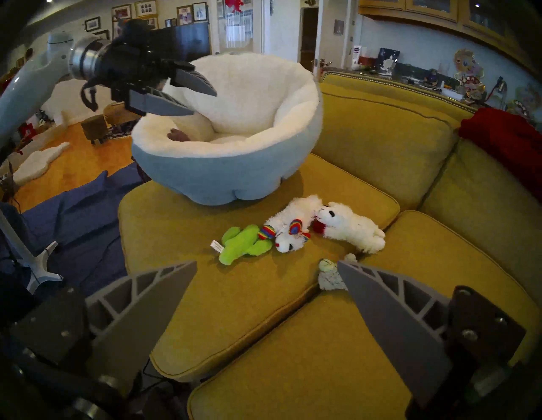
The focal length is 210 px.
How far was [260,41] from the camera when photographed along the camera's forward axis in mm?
2729

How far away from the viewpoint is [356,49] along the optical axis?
60.90 inches

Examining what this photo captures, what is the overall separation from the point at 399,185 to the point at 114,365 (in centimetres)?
71.2

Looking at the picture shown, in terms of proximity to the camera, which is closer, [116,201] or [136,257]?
[136,257]

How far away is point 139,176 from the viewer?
5.818 feet

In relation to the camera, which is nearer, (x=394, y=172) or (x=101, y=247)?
(x=394, y=172)

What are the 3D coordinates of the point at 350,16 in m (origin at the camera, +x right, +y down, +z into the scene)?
(0.781, -1.798, 1.590)

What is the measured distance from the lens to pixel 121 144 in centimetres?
249.1

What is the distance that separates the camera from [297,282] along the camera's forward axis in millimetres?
397

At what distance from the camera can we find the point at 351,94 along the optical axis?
2.380 ft

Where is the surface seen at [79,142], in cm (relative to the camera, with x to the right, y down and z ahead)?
(-287.4, -100.6, 266.5)

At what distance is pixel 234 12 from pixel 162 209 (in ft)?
12.06

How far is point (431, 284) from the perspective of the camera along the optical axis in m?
0.35

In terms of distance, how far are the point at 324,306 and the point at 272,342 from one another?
0.11m

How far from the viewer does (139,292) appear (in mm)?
73

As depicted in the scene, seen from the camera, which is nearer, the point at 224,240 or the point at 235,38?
the point at 224,240

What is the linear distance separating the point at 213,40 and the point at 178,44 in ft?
3.38
